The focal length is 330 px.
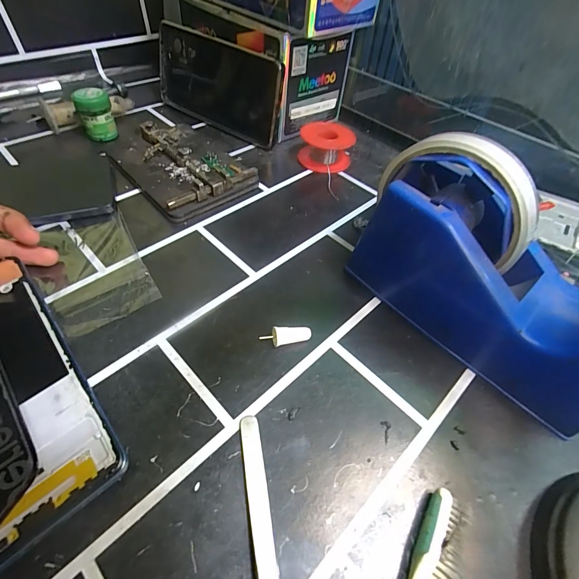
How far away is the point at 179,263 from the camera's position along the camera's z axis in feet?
0.787

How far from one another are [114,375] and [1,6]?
413 mm

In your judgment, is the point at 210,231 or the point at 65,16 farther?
the point at 65,16

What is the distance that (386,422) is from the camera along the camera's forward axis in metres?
0.178

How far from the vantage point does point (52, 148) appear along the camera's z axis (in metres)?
0.326

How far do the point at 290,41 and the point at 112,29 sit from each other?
268 mm

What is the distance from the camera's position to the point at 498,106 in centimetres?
29.1

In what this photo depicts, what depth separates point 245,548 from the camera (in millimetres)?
141

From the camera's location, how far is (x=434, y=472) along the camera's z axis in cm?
16.4

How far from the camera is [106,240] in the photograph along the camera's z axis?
0.249 m

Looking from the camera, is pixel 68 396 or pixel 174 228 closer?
pixel 68 396

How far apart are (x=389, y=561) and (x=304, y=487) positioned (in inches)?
1.76

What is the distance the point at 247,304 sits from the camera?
0.720ft

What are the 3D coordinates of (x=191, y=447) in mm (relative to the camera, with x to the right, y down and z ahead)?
(-48, 78, 165)

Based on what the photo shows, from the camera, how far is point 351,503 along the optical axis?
0.154m

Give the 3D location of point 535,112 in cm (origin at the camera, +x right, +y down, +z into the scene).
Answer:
(20.0, -14.4, 27.1)

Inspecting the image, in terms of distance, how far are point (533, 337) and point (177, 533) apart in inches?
7.36

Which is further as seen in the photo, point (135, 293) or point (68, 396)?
point (135, 293)

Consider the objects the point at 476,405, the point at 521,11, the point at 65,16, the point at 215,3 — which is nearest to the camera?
the point at 476,405

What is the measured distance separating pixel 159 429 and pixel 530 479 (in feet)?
0.609

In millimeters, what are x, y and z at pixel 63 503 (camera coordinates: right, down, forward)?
(-95, 90, 140)

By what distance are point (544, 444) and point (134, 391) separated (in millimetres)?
220

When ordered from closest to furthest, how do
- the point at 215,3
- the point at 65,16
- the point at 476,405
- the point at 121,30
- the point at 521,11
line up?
the point at 476,405 → the point at 521,11 → the point at 215,3 → the point at 65,16 → the point at 121,30
